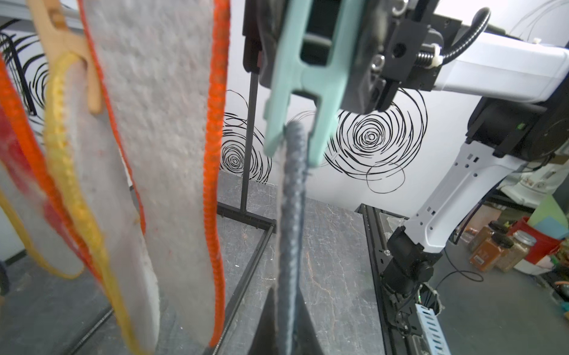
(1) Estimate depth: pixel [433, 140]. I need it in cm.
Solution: 61.8
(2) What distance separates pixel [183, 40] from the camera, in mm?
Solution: 72
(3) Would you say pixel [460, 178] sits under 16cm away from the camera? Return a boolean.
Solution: False
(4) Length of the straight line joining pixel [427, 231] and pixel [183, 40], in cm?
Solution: 46.3
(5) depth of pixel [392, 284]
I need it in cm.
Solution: 45.8
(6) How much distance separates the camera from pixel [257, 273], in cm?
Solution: 44.9
